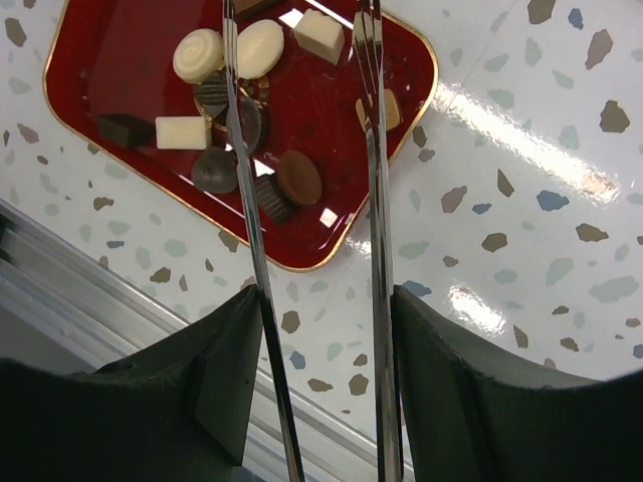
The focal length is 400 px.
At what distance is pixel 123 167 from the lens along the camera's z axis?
300 mm

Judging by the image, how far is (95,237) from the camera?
31.8cm

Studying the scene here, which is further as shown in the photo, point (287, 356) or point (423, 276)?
point (287, 356)

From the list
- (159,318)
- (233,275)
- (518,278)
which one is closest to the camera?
(518,278)

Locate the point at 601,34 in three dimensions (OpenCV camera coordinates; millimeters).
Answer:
(154, -121, 222)

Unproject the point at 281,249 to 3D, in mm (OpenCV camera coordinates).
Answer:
(-34, 2, 279)

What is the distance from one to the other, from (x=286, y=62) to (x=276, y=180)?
77 mm

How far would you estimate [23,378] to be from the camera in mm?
36

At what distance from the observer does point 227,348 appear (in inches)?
3.75

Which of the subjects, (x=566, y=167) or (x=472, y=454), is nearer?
(x=472, y=454)

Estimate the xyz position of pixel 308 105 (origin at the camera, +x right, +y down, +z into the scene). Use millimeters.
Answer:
(-14, -93, 260)

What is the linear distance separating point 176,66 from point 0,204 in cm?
20.7

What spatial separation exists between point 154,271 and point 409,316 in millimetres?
258

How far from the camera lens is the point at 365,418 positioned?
0.307 meters

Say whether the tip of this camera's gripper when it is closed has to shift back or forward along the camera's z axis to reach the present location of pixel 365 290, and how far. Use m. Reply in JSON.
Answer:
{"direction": "forward", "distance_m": 0.134}

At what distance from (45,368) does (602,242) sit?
17.93 inches

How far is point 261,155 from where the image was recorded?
273 mm

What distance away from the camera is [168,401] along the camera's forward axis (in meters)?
0.060

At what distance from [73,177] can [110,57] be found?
0.097 meters

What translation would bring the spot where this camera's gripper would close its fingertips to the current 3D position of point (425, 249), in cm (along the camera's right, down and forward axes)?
(6.6, -1.6, 11.9)

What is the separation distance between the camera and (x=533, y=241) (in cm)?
25.4

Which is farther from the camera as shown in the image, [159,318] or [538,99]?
[159,318]

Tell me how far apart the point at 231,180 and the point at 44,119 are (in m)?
0.172

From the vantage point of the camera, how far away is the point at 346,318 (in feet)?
0.956

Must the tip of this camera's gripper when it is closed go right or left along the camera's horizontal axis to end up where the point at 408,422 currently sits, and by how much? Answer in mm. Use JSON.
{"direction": "right", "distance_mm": 25}

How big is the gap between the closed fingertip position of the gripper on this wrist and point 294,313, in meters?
0.155

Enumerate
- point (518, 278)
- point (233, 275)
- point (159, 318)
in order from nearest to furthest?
1. point (518, 278)
2. point (233, 275)
3. point (159, 318)
